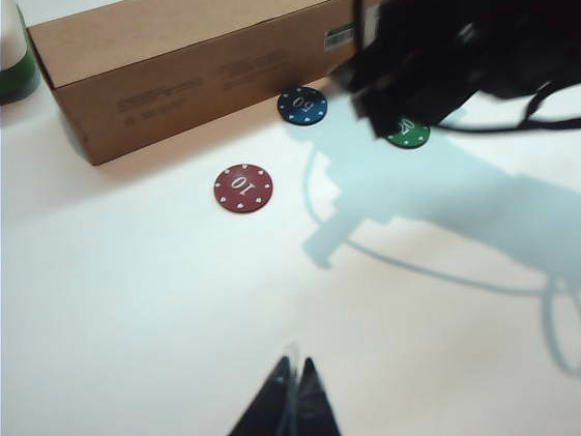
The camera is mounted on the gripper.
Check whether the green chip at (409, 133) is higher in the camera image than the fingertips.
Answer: yes
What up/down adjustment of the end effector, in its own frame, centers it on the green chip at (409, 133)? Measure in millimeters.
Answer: 54 millimeters down
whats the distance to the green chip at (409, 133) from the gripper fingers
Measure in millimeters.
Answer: 274 millimeters
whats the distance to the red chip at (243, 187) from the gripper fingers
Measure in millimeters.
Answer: 226 millimeters
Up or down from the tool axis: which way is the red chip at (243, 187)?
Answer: down
